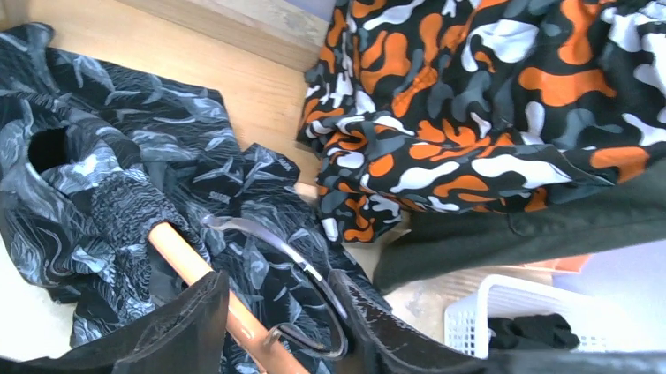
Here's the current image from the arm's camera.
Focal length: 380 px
Straight-line range from the fingertips to the black cloth at (615,220): 29.1 cm.
